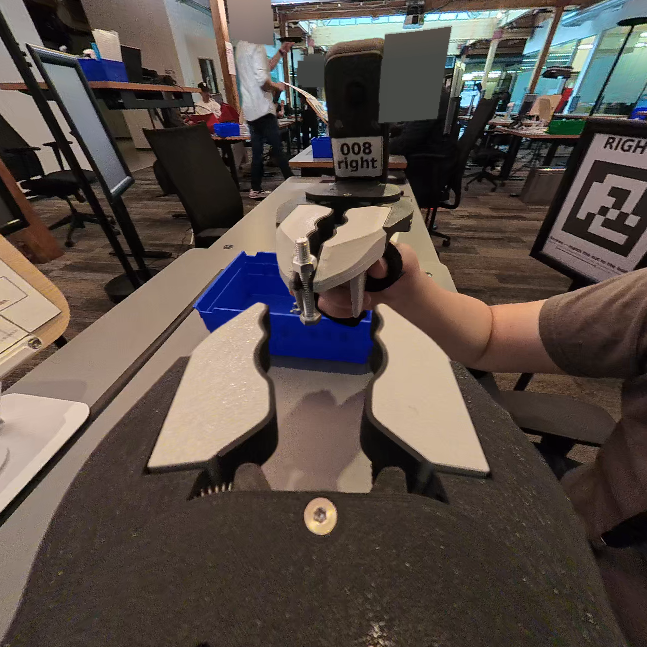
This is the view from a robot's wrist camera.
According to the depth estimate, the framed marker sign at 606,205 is 56.7 centimeters from the camera.
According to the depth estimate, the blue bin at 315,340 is 44.0 centimeters from the camera.
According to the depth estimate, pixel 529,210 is 333.7 centimeters from the camera.
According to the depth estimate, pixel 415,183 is 197.2 centimeters from the camera.
